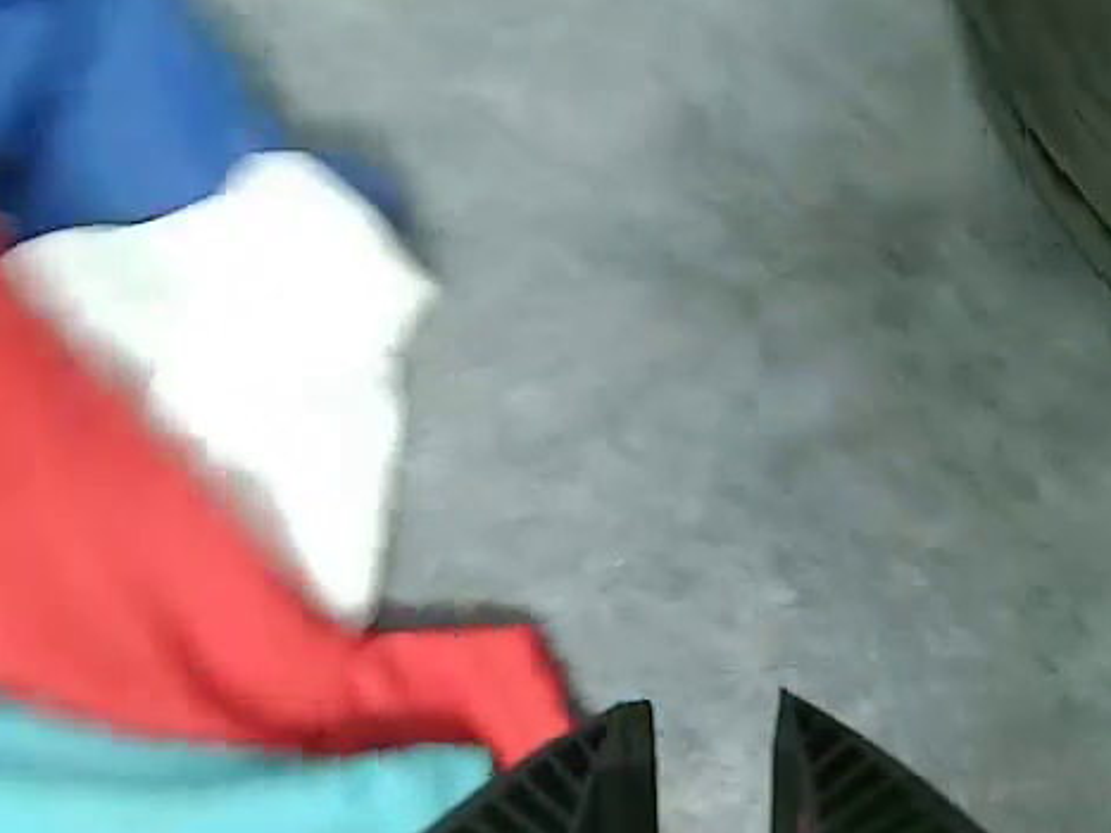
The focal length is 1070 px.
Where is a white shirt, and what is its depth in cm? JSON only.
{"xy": [272, 355], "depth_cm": 23.9}
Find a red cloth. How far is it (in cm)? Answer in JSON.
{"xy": [127, 598], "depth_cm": 22.4}
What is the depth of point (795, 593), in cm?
25.3
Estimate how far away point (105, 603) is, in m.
0.223
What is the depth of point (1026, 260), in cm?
24.5
